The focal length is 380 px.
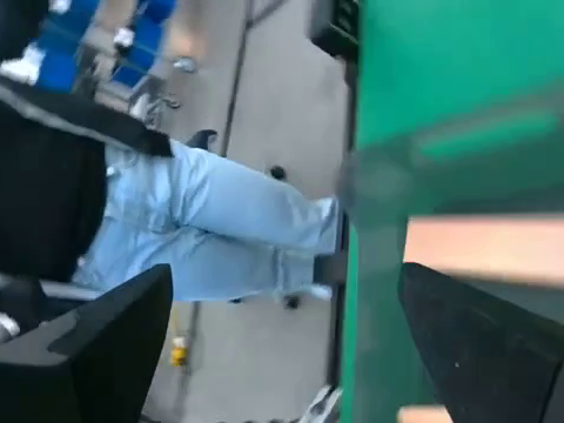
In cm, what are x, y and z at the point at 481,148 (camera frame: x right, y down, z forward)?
(12.4, -3.9, 24.9)

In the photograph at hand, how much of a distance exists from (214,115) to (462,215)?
233.4cm

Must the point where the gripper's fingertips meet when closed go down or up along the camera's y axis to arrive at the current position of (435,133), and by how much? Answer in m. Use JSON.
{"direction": "up", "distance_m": 0.074}

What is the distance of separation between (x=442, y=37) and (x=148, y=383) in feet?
1.002

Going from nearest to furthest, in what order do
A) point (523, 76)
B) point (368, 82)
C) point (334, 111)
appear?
point (523, 76), point (368, 82), point (334, 111)

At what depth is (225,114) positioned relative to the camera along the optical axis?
2.325m

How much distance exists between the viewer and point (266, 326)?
4.871 feet

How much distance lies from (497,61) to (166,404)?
207.1 cm

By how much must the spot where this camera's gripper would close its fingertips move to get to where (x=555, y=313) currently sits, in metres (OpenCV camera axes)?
(0.133, 0.031, 0.088)

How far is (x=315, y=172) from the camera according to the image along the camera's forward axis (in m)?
1.543

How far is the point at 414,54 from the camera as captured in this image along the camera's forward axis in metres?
0.309

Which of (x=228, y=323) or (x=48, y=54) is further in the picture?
(x=48, y=54)

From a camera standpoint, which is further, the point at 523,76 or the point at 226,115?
the point at 226,115

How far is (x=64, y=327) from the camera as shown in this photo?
64mm

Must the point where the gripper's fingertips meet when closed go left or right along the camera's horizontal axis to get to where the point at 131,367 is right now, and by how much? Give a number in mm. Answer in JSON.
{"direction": "left", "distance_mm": 32}

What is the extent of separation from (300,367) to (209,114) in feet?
5.778

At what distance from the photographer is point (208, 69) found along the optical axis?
2.721m

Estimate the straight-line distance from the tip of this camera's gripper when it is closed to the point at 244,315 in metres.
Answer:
1.563

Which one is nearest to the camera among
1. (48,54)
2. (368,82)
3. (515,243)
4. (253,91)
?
(515,243)

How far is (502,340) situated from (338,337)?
0.240 metres

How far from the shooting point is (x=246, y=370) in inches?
59.24

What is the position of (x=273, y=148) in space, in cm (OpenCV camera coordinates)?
(-4.5, -29.8, 182.1)

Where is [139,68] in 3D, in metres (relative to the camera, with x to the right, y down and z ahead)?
(-1.075, -1.075, 2.784)

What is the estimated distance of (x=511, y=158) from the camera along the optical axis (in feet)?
0.767

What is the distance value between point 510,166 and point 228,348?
1.570m

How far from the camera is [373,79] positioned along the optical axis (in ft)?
1.096

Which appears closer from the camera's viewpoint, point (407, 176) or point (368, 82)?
point (407, 176)
